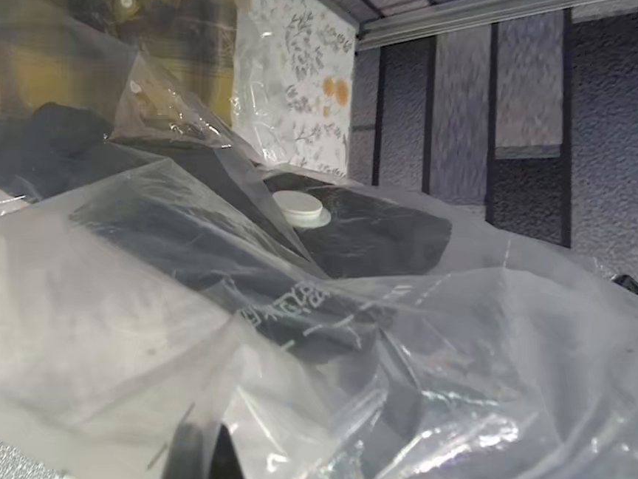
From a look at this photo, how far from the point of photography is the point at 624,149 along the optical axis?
29.85 inches

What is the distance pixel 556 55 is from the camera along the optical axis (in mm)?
796

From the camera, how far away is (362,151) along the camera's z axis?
91.9cm

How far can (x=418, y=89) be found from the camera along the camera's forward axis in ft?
2.892

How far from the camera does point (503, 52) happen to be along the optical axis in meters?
0.827

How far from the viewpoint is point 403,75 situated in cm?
89.4

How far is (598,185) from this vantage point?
0.768 meters

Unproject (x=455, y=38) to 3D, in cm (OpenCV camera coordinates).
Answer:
(21.5, -31.0, 85.8)

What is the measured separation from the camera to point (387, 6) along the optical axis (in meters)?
0.836

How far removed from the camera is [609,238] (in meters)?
0.761

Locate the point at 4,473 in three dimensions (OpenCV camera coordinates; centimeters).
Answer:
(-25.0, 17.7, 37.5)
